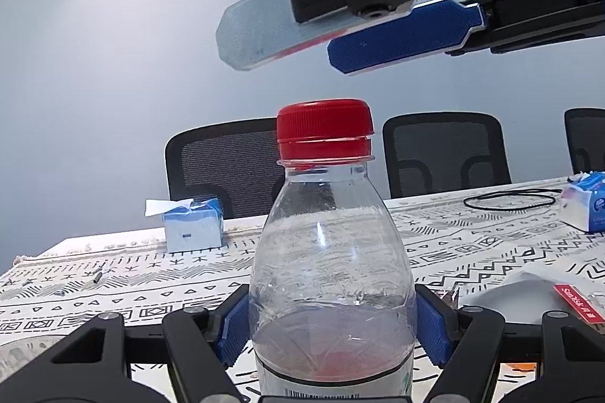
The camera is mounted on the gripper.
Suppose another picture is butted against this photo's left edge. Is the blue tissue box at pixel 597,203 nearer that shared border than the opposite edge?
Answer: no
Suppose two grippers wait at opposite side edges of the image. Which one, left or right, has the shorter reach to the blue tissue box at pixel 597,203?
Answer: right
